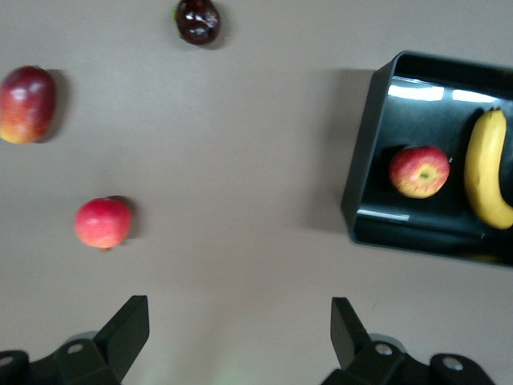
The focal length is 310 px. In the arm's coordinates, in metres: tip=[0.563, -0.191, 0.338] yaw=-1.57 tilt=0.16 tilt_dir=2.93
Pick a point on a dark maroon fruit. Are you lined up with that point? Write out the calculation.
Dark maroon fruit: at (196, 16)
Where the gripper would land: (259, 182)
Gap right in the image ≈ -0.074 m
Gap up in the image ≈ 0.227 m
Image right, in the arm's axes = (cos(yaw), sin(yaw)) = (cos(-1.57), sin(-1.57)) = (0.001, -1.000)
Image up, in the arm's axes = (-sin(yaw), cos(yaw)) = (1.000, 0.001)
Move = gap right * image right + gap up * image up = -0.074 * (0.001, -1.000) + 0.227 * (1.000, 0.001) = (0.227, 0.074) m
Goal = tip + move = (0.563, -0.191) + (0.227, 0.074) = (0.790, -0.117) m
Distance to move = sqrt(0.227^2 + 0.074^2) = 0.239 m
Lined up (within 0.02 m)? 0.239 >= 0.02, so no
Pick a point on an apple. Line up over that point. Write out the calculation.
Apple: at (419, 170)
Where the gripper would land: (259, 182)
Gap right in the image ≈ 0.219 m
Gap up in the image ≈ 0.029 m
Image right, in the arm's axes = (cos(yaw), sin(yaw)) = (cos(-1.57), sin(-1.57)) = (0.001, -1.000)
Image up, in the arm's axes = (-sin(yaw), cos(yaw)) = (1.000, 0.001)
Move = gap right * image right + gap up * image up = 0.219 * (0.001, -1.000) + 0.029 * (1.000, 0.001) = (0.029, -0.219) m
Goal = tip + move = (0.563, -0.191) + (0.029, -0.219) = (0.592, -0.410) m
Distance to move = sqrt(0.029^2 + (-0.219)^2) = 0.221 m
Lined up before moving (within 0.02 m)? 0.221 >= 0.02, so no
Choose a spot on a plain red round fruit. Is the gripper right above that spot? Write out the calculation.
Plain red round fruit: at (104, 220)
Where the gripper would land: (259, 182)
Gap right in the image ≈ -0.230 m
Gap up in the image ≈ -0.042 m
Image right, in the arm's axes = (cos(yaw), sin(yaw)) = (cos(-1.57), sin(-1.57)) = (0.001, -1.000)
Image up, in the arm's axes = (-sin(yaw), cos(yaw)) = (1.000, 0.001)
Move = gap right * image right + gap up * image up = -0.230 * (0.001, -1.000) + (-0.042) * (1.000, 0.001) = (-0.042, 0.230) m
Goal = tip + move = (0.563, -0.191) + (-0.042, 0.230) = (0.521, 0.039) m
Distance to move = sqrt((-0.042)^2 + 0.230^2) = 0.234 m
Lined up (within 0.02 m)? 0.234 >= 0.02, so no
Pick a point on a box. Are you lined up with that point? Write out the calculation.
Box: at (426, 99)
Where the gripper would land: (259, 182)
Gap right in the image ≈ 0.249 m
Gap up in the image ≈ 0.123 m
Image right, in the arm's axes = (cos(yaw), sin(yaw)) = (cos(-1.57), sin(-1.57)) = (0.001, -1.000)
Image up, in the arm's axes = (-sin(yaw), cos(yaw)) = (1.000, 0.001)
Move = gap right * image right + gap up * image up = 0.249 * (0.001, -1.000) + 0.123 * (1.000, 0.001) = (0.123, -0.249) m
Goal = tip + move = (0.563, -0.191) + (0.123, -0.249) = (0.686, -0.440) m
Distance to move = sqrt(0.123^2 + (-0.249)^2) = 0.278 m
Lined up (within 0.02 m)? 0.278 >= 0.02, so no
